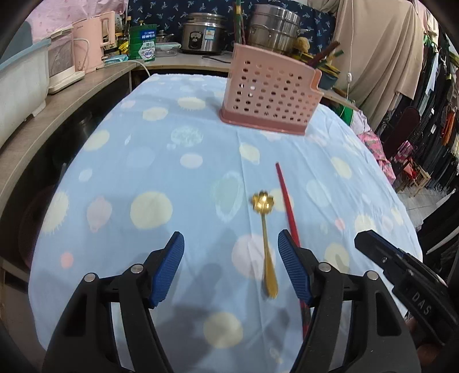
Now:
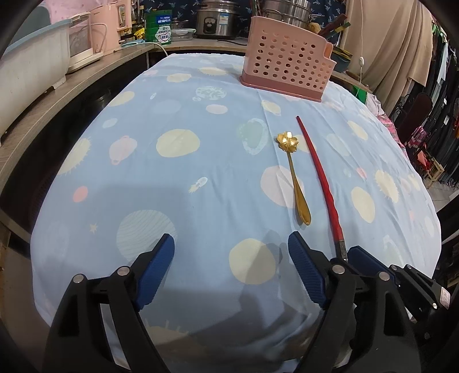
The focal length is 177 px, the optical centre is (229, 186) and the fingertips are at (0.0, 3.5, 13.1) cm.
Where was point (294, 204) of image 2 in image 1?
[263, 276]
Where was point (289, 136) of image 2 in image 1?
[264, 200]
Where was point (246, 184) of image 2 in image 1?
[217, 258]
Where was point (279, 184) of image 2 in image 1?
[250, 255]
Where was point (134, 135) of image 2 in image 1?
[110, 195]
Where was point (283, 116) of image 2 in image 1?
[261, 164]
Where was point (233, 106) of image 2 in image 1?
[210, 155]
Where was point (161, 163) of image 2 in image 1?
[135, 235]
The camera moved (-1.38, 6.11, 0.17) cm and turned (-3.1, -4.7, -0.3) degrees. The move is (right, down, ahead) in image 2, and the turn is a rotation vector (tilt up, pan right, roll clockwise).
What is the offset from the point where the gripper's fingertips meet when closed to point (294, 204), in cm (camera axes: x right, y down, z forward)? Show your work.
Match in image 1: (263, 276)
Lens distortion: too large to triangulate
Depth ≈ 15.0 cm
Right of the camera ≈ 5.7 cm
Down from the camera ≈ 1.7 cm
Offset = (right, down, depth) - fingertips = (5.7, 1.7, 15.0) - (0.0, 3.5, 13.1) = (5.7, -1.8, 1.9) cm
If I closed now, would that point be between the fingertips? no
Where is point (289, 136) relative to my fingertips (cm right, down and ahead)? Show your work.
Match in image 1: (264, 200)
Lens distortion: small
Without the rotation = (264, 200) rotated by (3.1, 4.7, 0.3) degrees = (279, 191)
Disparity in y = 191 - 136 = 55 px
Pixels from centre = 191 - 186 = 5 px
Depth = (focal length · move down - pixels from centre · move ahead) / disparity = (177 · 6.11 - 5 · 0.17) / 55 = (1081.47 - 0.85) / 55 = 1080.62 / 55 = 19.6 cm
Right of the camera ≈ 7.0 cm
Down from the camera ≈ -5.9 cm
Offset = (right, down, depth) - fingertips = (7.0, -5.9, 19.6) - (0.0, 3.5, 13.1) = (7.0, -9.4, 6.5) cm
If I closed now, would that point be between the fingertips? no
